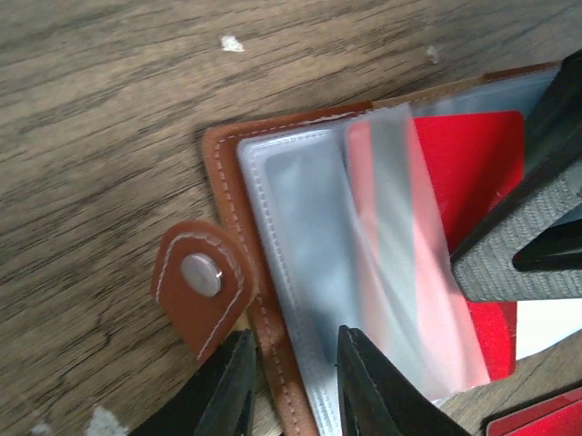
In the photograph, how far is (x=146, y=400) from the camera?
0.089 metres

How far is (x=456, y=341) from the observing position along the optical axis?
105mm

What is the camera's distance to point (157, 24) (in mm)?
95

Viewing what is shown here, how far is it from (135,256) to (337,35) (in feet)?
0.304

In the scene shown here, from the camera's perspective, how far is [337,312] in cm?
10.0

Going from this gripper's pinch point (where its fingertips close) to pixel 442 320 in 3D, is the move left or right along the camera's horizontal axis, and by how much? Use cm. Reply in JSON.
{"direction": "right", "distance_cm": 4.3}

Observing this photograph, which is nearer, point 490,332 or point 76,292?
point 76,292

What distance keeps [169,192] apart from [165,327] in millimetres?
35

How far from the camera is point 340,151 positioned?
9.7cm

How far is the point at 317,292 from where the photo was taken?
99 mm

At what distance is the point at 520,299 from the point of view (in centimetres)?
9.7

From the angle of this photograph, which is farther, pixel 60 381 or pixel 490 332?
pixel 490 332

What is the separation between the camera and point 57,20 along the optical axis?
0.283ft

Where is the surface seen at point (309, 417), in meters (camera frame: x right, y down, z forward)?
(0.004, 0.057, 0.102)

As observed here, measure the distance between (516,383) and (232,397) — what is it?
12.5cm

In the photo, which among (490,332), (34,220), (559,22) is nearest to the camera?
(34,220)

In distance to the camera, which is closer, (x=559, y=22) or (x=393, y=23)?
(x=393, y=23)

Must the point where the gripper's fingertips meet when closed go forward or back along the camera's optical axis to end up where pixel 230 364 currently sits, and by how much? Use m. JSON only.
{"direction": "back", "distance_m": 0.022}

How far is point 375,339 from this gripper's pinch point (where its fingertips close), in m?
0.023

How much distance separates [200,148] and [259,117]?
0.79 inches

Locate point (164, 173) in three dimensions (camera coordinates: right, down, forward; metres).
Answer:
(-0.035, -0.012, 0.094)

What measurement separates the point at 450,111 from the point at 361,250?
0.183 ft

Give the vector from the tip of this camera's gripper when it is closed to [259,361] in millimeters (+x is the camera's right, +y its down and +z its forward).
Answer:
(-10, 5, 5)

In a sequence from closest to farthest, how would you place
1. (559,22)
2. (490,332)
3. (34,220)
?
(34,220)
(490,332)
(559,22)

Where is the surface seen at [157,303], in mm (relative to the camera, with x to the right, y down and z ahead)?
(-35, 21, 92)

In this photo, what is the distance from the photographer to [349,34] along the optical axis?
118 mm

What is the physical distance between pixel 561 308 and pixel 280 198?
4.40 inches
